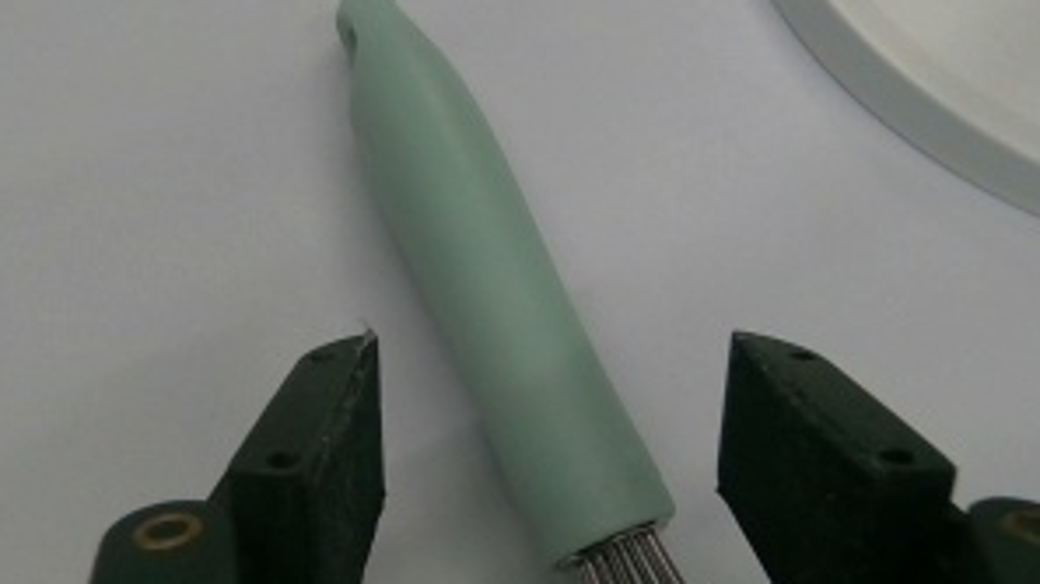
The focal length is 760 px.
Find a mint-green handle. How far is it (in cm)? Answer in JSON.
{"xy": [565, 442], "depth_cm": 11.2}
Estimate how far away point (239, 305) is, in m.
0.14
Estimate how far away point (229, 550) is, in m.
0.06
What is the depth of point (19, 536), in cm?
12.8
